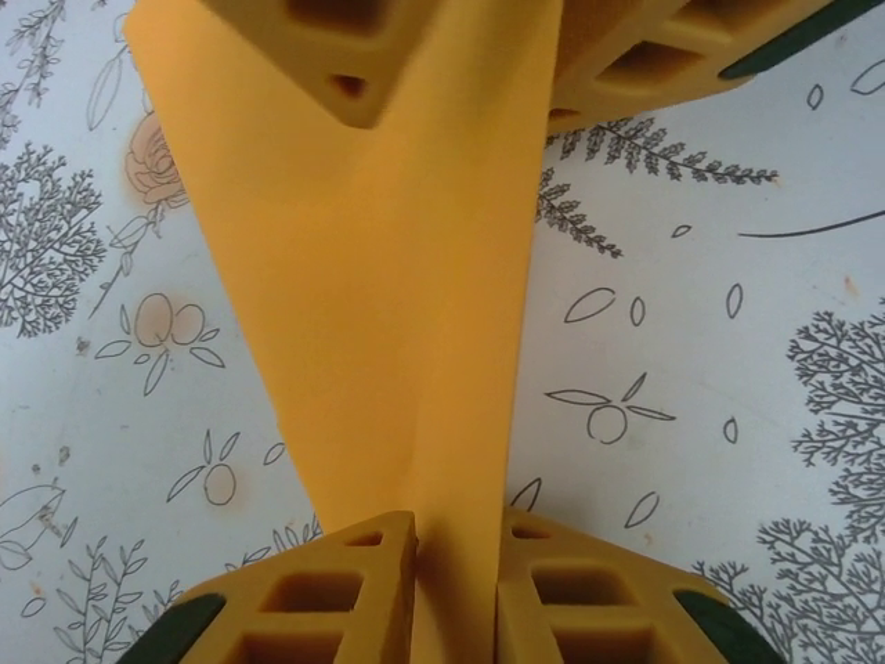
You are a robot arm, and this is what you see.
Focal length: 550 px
The three-part move needed to put the fingertips on the orange paper at (401, 305) is 0.9 cm to the left, 3.3 cm up and 2.3 cm forward.
